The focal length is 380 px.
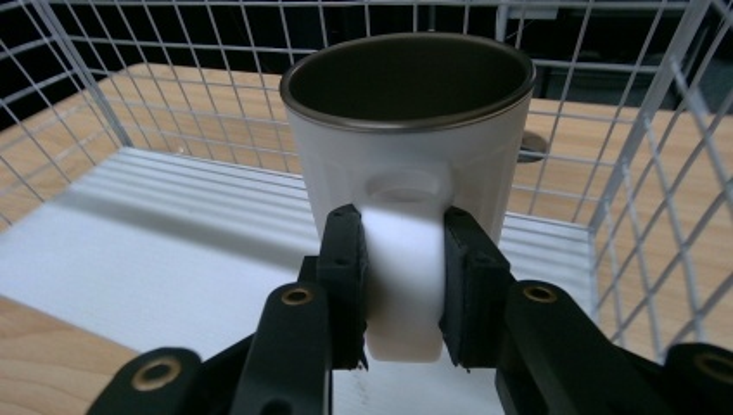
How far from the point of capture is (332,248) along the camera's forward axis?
0.244 feet

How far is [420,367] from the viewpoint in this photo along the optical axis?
17.5 centimetres

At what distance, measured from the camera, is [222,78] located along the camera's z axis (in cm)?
47.2

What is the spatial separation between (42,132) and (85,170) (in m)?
0.127

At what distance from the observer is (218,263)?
0.762 feet

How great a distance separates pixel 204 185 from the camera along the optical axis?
11.42 inches

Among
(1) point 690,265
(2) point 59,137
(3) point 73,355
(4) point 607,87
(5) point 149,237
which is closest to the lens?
(1) point 690,265

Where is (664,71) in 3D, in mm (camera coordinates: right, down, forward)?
(128, -58, 160)

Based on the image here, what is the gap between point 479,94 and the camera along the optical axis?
0.146m

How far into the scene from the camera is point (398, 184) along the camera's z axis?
87 millimetres

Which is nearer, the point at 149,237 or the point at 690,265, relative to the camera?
the point at 690,265

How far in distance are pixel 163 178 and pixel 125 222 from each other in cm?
4.8

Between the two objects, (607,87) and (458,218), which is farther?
(607,87)

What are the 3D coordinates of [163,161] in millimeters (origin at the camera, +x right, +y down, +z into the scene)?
(-173, -39, 320)

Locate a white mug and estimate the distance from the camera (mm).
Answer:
(407, 147), 82 mm

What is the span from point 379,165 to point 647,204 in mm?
254

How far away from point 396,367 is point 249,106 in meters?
0.330

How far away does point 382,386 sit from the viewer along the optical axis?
0.171m
